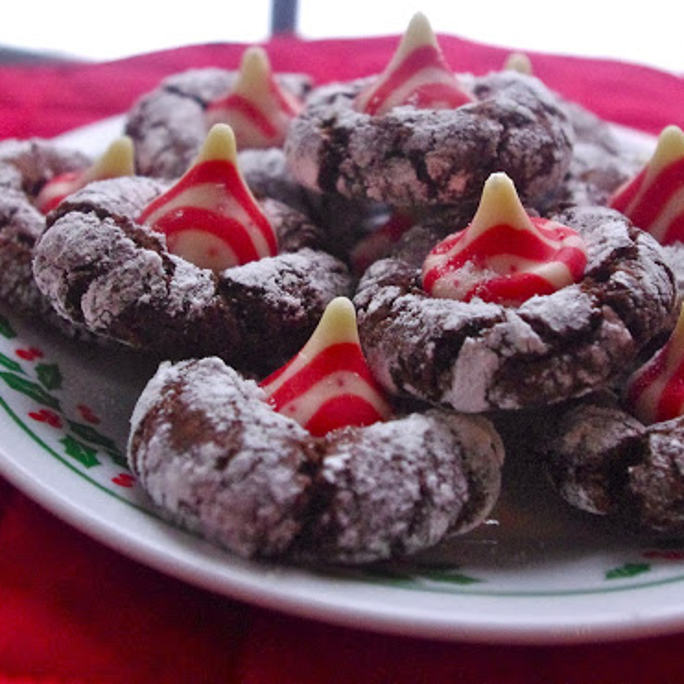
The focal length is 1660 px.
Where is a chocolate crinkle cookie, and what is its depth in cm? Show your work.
Location: (306, 472)
Endpoints: (129, 443), (495, 498)
Size in the image = sqrt((495 - 129)^2 + (498 - 443)^2) = 370 px
Physical size: about 5.0 cm
Distance = focal length * physical size / size in the image = 1660 * 5.0 / 370 = 22.4 cm
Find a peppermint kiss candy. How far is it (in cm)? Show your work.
Location: (504, 253)
Endpoints: (423, 266), (583, 240)
Size in the image = sqrt((583 - 423)^2 + (266 - 240)^2) = 162 px
Physical size: about 2.5 cm
Distance = focal length * physical size / size in the image = 1660 * 2.5 / 162 = 25.6 cm
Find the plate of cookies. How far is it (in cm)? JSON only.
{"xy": [434, 354], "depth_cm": 23.7}
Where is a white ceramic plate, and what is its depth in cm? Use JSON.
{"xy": [485, 565], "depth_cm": 23.3}
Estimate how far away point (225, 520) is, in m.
0.217
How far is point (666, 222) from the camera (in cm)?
28.3
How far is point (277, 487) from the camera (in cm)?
21.8
